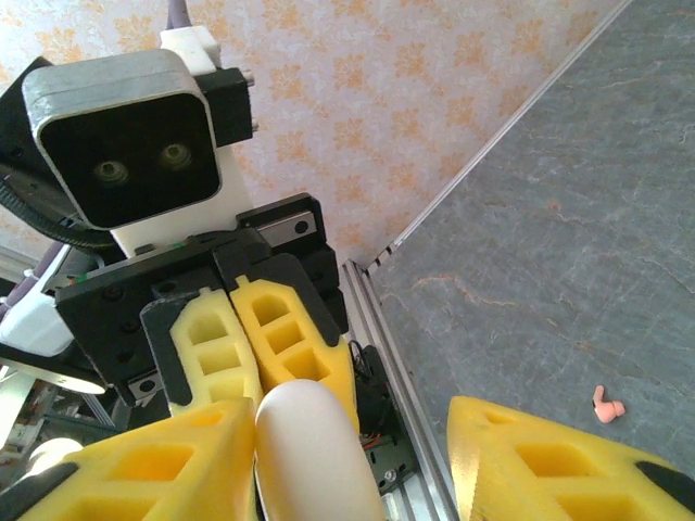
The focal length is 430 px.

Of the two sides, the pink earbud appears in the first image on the right.
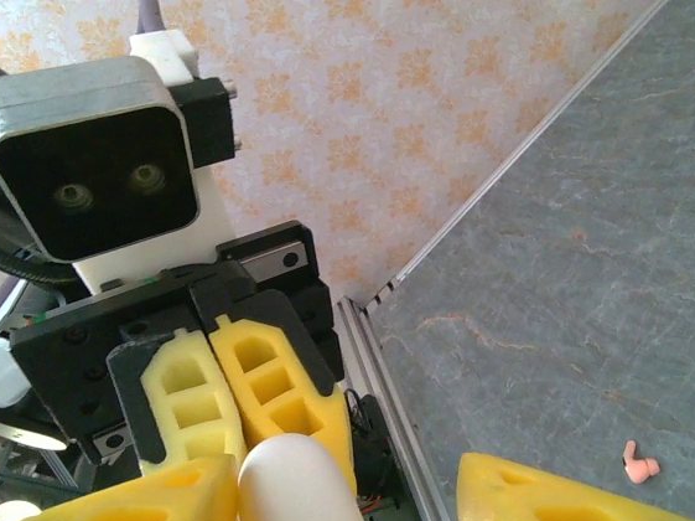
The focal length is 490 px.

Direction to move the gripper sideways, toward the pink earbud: right.
